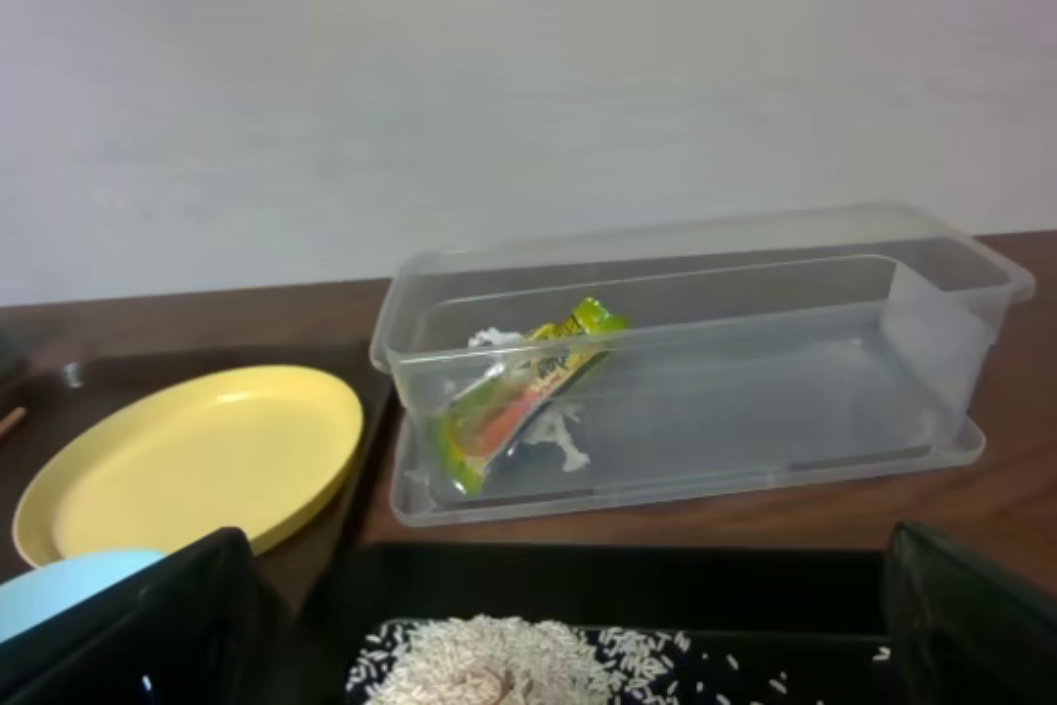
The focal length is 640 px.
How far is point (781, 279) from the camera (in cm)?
41.2
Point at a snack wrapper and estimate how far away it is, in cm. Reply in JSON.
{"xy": [490, 412], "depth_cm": 33.5}
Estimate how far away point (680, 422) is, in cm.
37.6
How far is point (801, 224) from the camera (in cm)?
57.2
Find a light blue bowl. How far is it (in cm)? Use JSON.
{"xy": [45, 590], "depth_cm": 25.9}
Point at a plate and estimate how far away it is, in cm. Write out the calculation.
Pixel: (224, 451)
Edges: (39, 472), (350, 453)
Size in pixels = sqrt((350 - 39)^2 + (472 - 453)^2) = 312 px
Physical size: about 18.3 cm
Distance from the camera = focal length * physical size / size in pixels = 640 * 18.3 / 312 = 37.5 cm
